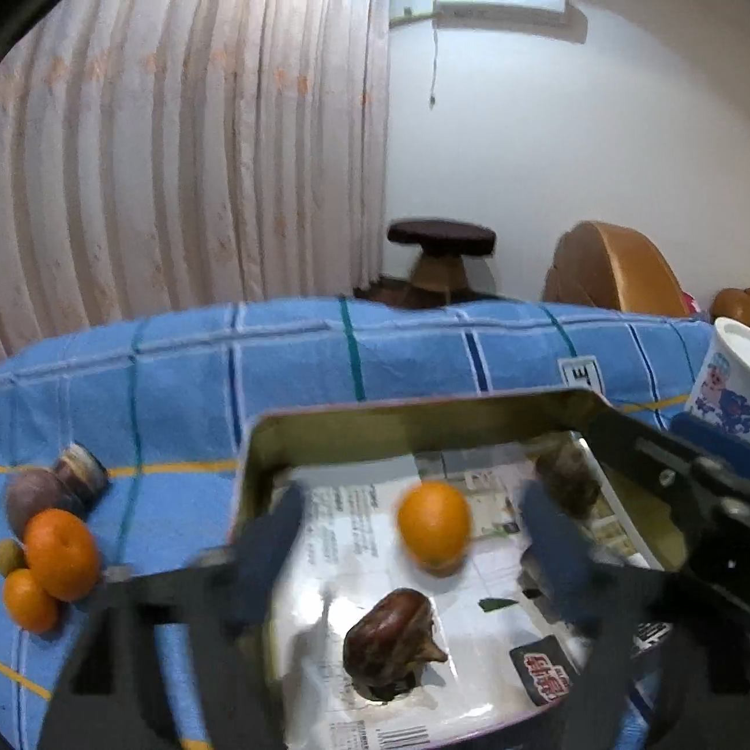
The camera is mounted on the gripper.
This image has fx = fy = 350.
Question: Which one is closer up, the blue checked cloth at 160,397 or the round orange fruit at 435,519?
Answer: The round orange fruit

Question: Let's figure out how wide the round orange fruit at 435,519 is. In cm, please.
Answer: 3 centimetres

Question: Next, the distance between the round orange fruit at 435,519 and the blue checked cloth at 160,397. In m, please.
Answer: 0.18 metres

